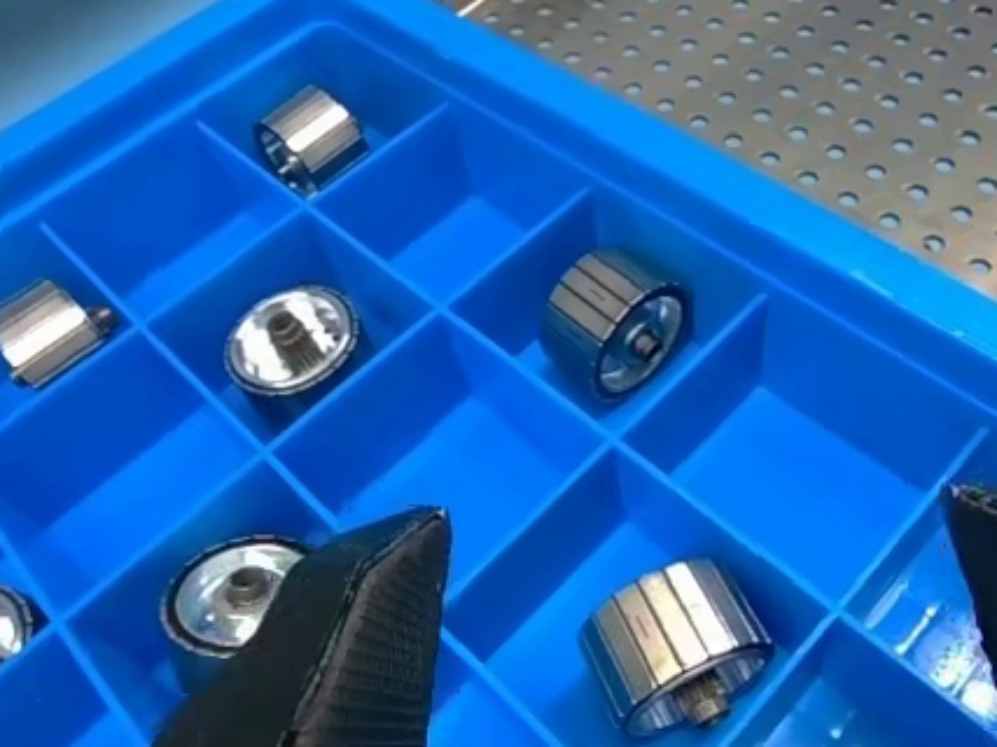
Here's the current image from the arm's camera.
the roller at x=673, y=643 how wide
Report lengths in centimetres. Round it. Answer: Somewhere near 3 centimetres.
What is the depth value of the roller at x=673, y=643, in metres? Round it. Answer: That's 0.17 metres.
